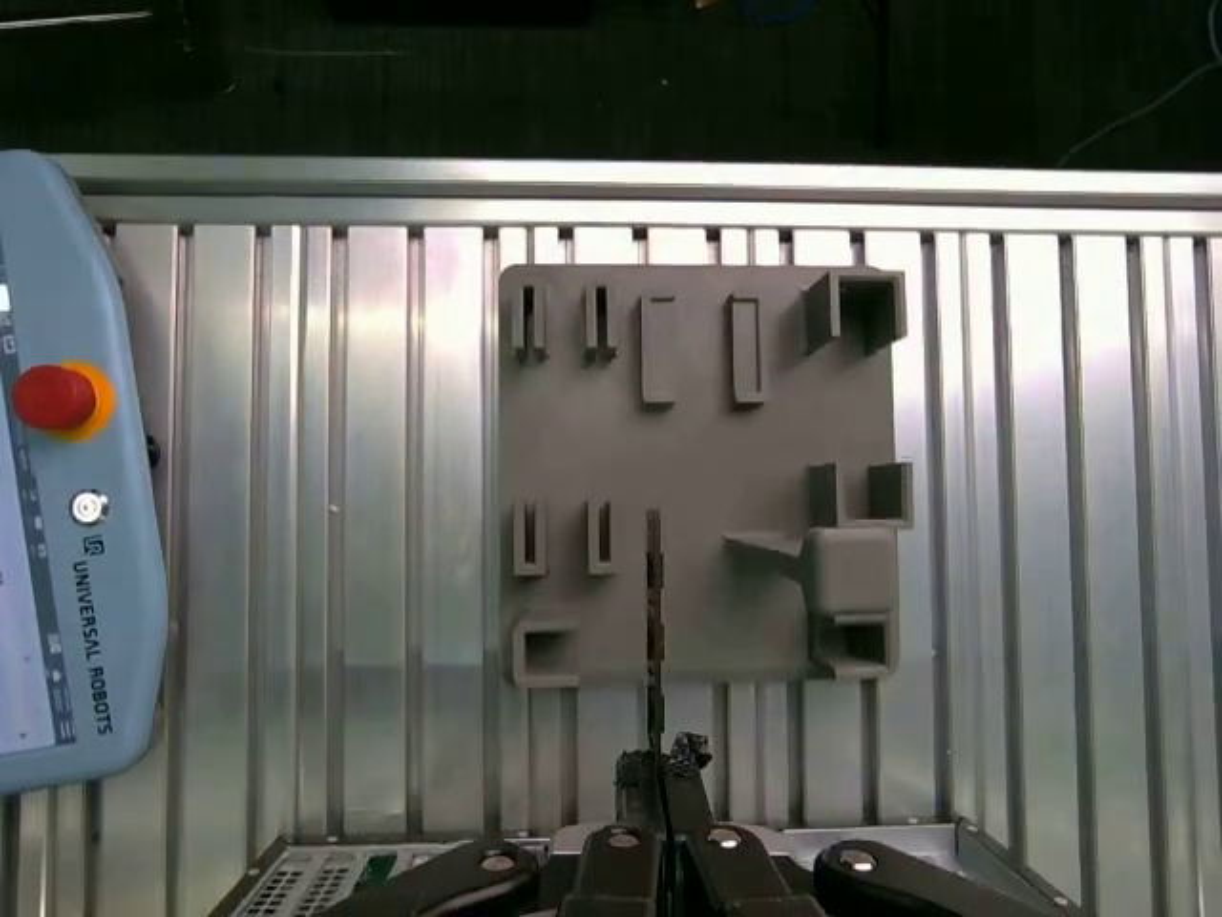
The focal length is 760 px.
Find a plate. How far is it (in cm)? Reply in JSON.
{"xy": [690, 476], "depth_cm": 39.1}
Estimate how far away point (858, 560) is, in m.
0.255
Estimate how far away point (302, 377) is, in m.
0.390
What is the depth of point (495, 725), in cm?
38.7
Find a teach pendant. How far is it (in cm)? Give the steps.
Location: (58, 497)
Opposite edges: (84, 211), (84, 782)
Size in pixels = 782 - 211 = 571 px
Actual size ≈ 26.5 cm
Distance = focal length × actual size / size in pixels = 760 × 26.5 / 571 = 35.3 cm
